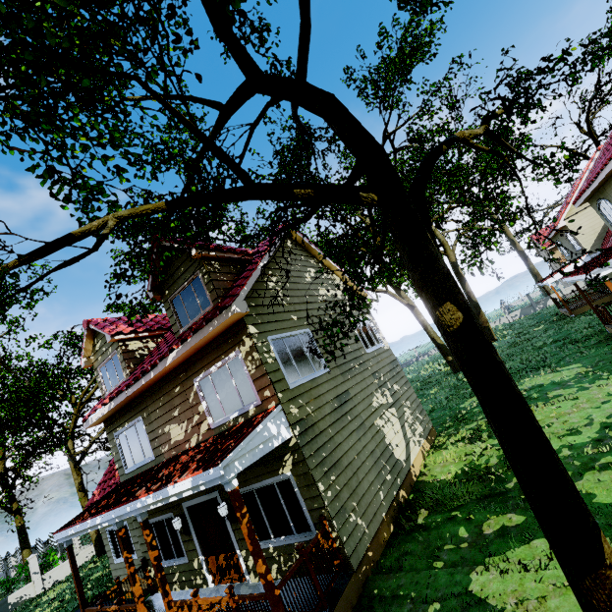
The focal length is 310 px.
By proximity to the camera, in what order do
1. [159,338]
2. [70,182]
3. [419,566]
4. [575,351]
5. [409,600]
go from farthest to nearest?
[575,351] → [159,338] → [70,182] → [419,566] → [409,600]

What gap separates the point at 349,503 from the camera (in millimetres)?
7103

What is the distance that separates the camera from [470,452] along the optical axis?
9839 mm

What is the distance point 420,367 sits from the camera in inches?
1352

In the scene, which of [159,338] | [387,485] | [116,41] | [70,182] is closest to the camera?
[116,41]

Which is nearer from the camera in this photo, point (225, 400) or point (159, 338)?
point (225, 400)

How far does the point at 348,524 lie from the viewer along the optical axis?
22.2ft

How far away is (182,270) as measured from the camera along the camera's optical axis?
8.69 meters

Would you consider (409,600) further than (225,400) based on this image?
No

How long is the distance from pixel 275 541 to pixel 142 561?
19.8 feet

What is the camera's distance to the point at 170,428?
30.5 feet

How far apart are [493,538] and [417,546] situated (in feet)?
5.31

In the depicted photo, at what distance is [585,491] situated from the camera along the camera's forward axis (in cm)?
589

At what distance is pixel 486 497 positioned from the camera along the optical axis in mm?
7197

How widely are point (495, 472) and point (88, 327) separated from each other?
1334cm

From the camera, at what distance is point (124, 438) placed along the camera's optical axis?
10809mm

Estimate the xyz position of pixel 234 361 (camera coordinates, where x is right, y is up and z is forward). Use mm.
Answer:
(-1795, -1404, 7860)

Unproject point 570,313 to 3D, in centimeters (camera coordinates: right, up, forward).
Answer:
(1930, -60, 2298)

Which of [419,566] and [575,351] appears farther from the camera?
[575,351]

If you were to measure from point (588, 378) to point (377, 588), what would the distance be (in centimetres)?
1010

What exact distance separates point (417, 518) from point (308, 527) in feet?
9.22

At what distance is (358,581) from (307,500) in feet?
5.48

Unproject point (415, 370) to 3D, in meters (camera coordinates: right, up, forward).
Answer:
(12.05, -7.21, 34.88)
